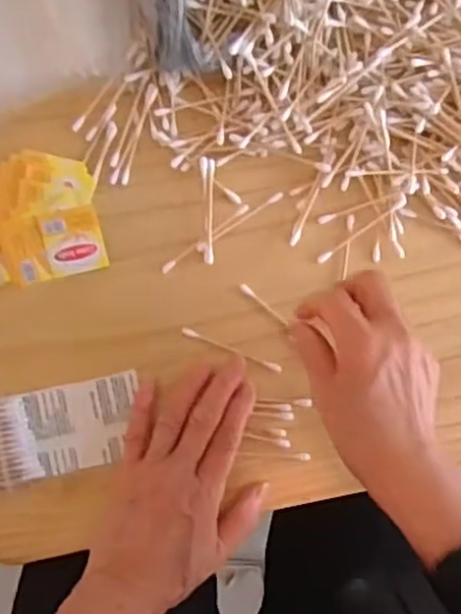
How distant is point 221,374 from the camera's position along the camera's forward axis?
18.47 inches

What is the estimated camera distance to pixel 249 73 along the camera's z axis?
1.585 feet

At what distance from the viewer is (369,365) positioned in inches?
15.28

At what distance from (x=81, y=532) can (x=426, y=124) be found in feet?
1.142

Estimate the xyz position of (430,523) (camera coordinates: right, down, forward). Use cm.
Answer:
(10.3, 11.1, 36.2)

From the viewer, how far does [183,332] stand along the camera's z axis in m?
0.476

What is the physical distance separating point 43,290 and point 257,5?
231mm

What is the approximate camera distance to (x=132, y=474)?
447 millimetres

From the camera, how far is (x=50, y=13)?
47.5cm

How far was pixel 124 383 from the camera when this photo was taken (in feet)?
1.551

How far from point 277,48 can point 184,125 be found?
7.8 cm

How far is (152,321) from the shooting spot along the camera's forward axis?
0.479 meters

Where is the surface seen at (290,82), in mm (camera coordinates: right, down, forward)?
(39, -146, 479)

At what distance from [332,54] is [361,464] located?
27.0 centimetres

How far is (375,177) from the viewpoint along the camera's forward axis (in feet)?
1.602

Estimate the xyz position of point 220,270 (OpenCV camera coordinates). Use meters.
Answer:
(-0.007, -0.024, 0.479)

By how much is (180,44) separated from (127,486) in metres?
0.279

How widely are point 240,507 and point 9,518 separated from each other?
0.496ft
